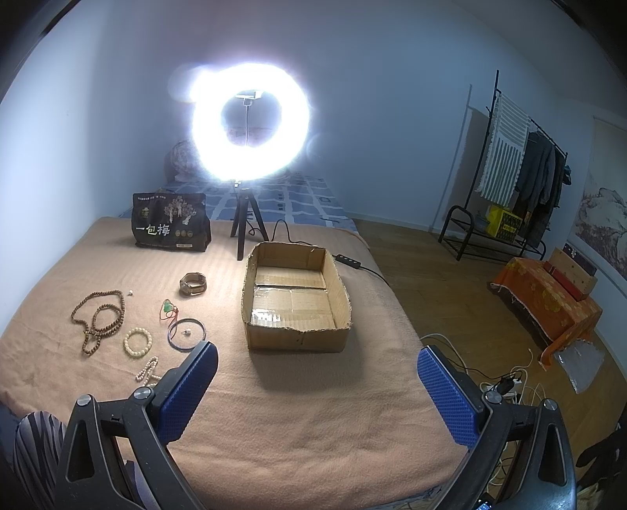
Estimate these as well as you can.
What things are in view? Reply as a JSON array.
["ring light", "tripod", "open cardboard box", "black bag", "brown bead string", "pale bead bracelet", "green pendant on red cord", "dark round band", "brown watch-like item", "power strip", "clothes rack", "hanging clothes", "yellow bag", "orange cloth-covered table", "cables", "gripper jaws"]
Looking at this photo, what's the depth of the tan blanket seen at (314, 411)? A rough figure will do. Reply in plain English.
Somewhere near 0.30 meters.
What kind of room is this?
A bedroom
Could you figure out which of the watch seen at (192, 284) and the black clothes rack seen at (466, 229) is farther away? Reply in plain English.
My answer is the black clothes rack.
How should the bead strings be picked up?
Gently, without pulling on the string
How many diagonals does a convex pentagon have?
A convex pentagon has five diagonals.
